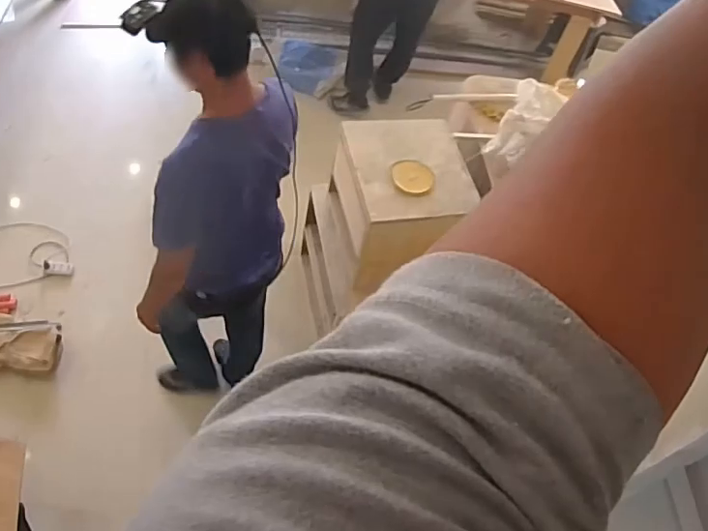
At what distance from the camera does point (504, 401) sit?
0.461 ft

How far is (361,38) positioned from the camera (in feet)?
9.98

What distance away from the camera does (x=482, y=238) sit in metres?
0.18

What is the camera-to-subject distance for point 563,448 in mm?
140

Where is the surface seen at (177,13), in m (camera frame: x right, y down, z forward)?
(-0.372, -0.495, 1.084)

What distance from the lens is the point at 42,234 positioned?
2368mm

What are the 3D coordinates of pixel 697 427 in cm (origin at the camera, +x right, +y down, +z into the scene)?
(32.3, 16.2, 48.6)

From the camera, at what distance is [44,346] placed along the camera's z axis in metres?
2.14

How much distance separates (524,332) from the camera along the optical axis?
0.15 meters

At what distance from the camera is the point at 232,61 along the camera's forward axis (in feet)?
3.76

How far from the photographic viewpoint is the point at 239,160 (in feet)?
4.14
